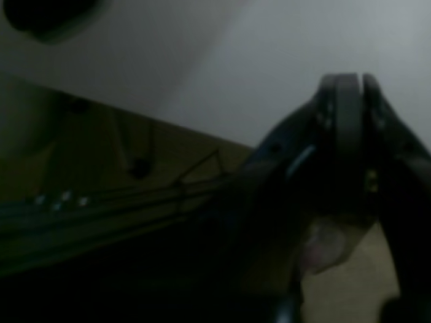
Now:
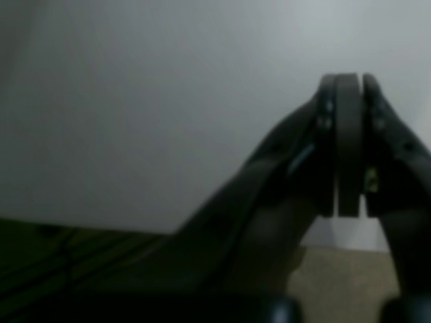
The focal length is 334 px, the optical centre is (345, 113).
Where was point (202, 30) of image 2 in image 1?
[401, 12]
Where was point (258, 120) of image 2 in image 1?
out of view
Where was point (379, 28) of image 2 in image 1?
out of view
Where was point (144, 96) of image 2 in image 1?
[340, 58]
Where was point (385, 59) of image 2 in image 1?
out of view
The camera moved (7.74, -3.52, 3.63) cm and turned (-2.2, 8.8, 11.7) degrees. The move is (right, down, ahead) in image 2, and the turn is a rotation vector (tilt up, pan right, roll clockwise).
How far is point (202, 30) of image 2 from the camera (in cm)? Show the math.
Match in image 1: (401, 12)
Lens distortion: small
With the camera's turn undone = (401, 12) rotated by (2.2, -8.8, -11.7) degrees = (327, -5)
Parallax in x = 327 - 202 = 125 px
Pixels from centre = 327 - 345 = -18 px
Depth = (focal length × move right - pixels from centre × move ahead) / parallax = (334 × 7.74 - (-18) × 3.63) / 125 = (2585.16 - (-65.34)) / 125 = 2650.5 / 125 = 21.2 cm
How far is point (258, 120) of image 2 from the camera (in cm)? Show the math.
Match in image 1: out of view, so can't triangulate
Estimated depth ≈ 20.2 cm
